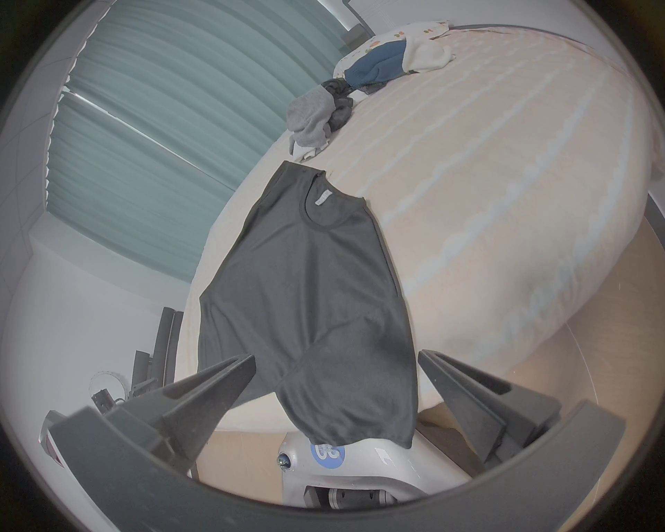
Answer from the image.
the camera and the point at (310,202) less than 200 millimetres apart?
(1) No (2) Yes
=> (1)
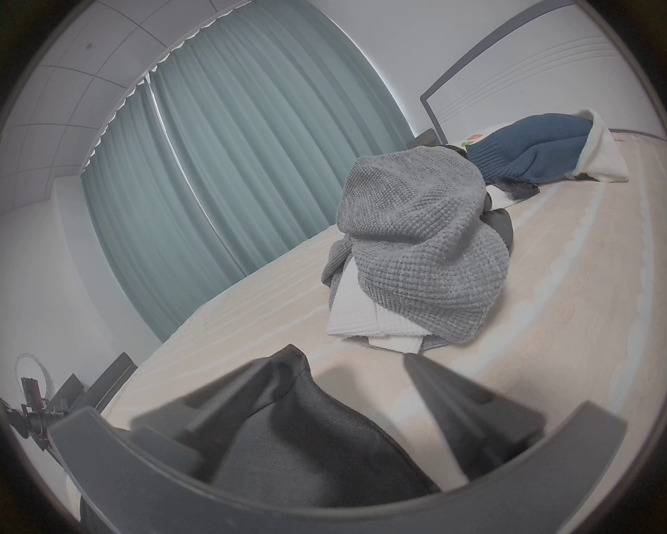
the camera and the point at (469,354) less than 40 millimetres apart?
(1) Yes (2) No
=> (2)
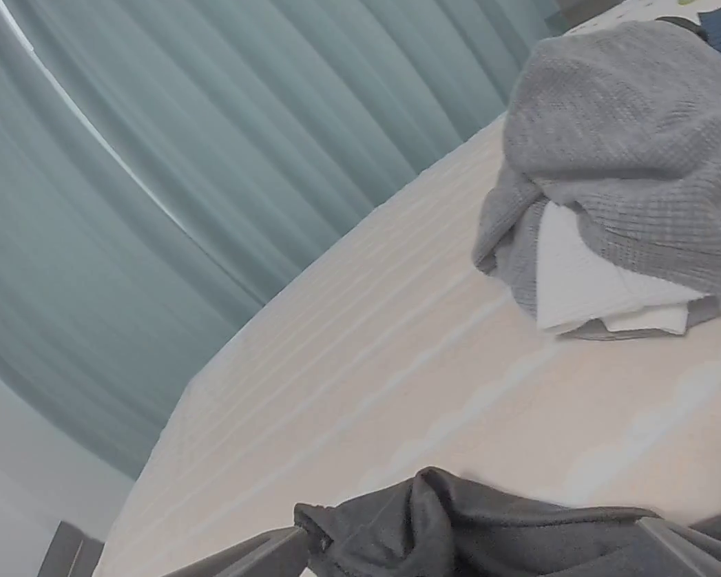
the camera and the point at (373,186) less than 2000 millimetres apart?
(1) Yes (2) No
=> (1)
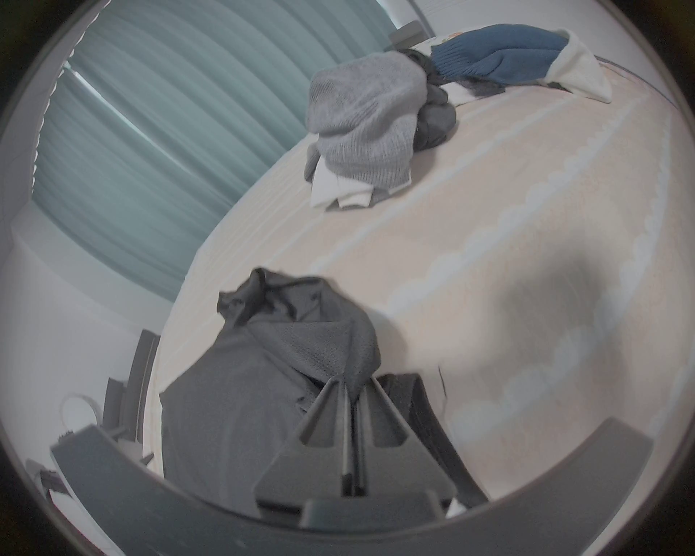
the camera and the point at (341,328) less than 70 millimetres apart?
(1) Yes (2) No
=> (2)
